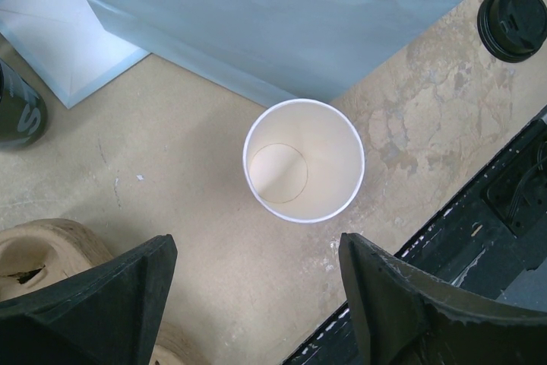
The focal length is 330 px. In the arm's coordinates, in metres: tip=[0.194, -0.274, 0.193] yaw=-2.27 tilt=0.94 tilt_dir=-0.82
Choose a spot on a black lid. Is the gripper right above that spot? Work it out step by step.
Black lid: at (513, 20)
Where the gripper would land: (236, 228)
Gap right in the picture ≈ 0.320 m
Gap up in the picture ≈ 0.244 m
Picture right, in the arm's axes = (cos(yaw), sin(yaw)) = (cos(-2.27), sin(-2.27)) = (-0.644, -0.765)
Picture up, in the arm's axes = (-sin(yaw), cos(yaw)) = (0.765, -0.644)
Move = gap right × picture right + gap up × picture up = 0.320 × (-0.644, -0.765) + 0.244 × (0.765, -0.644) = (-0.019, -0.402) m
Target = tip + move = (0.194, -0.274) + (-0.019, -0.402) = (0.175, -0.676) m
Distance to move = √((-0.019)² + (-0.402)²) = 0.402 m
Lined up (within 0.02 m)? 0.402 ≥ 0.02, so no
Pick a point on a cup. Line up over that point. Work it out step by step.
Cup: at (302, 146)
Where the gripper would land: (236, 228)
Gap right in the picture ≈ 0.062 m
Gap up in the picture ≈ 0.081 m
Picture right, in the arm's axes = (cos(yaw), sin(yaw)) = (cos(-2.27), sin(-2.27)) = (-0.644, -0.765)
Picture up, in the arm's axes = (-sin(yaw), cos(yaw)) = (0.765, -0.644)
Move = gap right × picture right + gap up × picture up = 0.062 × (-0.644, -0.765) + 0.081 × (0.765, -0.644) = (0.022, -0.100) m
Target = tip + move = (0.194, -0.274) + (0.022, -0.100) = (0.216, -0.374) m
Distance to move = √(0.022² + (-0.100)²) = 0.102 m
Lined up before the move (within 0.02 m)? 0.102 ≥ 0.02, so no
